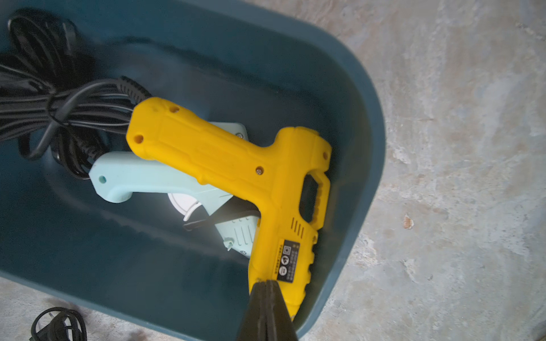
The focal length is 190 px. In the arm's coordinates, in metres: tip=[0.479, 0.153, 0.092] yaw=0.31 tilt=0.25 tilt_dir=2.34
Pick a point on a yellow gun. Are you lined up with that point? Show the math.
Yellow gun: at (262, 174)
Spot straight below the gripper: (267, 278)
Offset right in the picture ≈ -0.005 m
Offset up in the picture ≈ 0.051 m
Picture right, in the arm's axes = (cos(yaw), sin(yaw)) = (cos(0.31), sin(0.31)) = (0.952, 0.305)
Picture up, in the arm's axes = (-sin(yaw), cos(yaw)) = (-0.305, 0.952)
Move = offset right · picture right + offset up · picture up = -0.005 · (0.952, 0.305) + 0.051 · (-0.305, 0.952) = (-0.020, 0.047) m
New position = tip + move = (0.479, 0.153) + (-0.020, 0.047) = (0.459, 0.200) m
Length of the move = √((-0.020)² + 0.047²) = 0.051 m
Lined up (within 0.02 m)? 0.051 ≥ 0.02, so no
